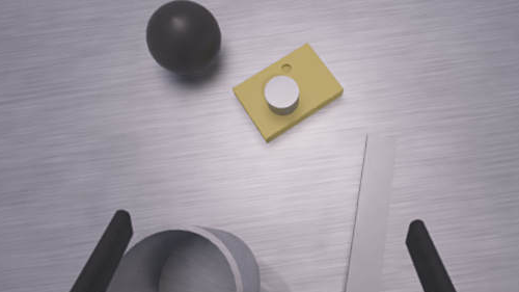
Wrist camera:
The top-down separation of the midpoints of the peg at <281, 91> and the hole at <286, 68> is 27 mm.
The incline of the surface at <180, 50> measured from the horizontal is 49 deg.
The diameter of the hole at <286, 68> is 8 mm.
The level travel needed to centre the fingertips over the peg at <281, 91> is 98 mm.
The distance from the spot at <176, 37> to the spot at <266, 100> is 79 mm.
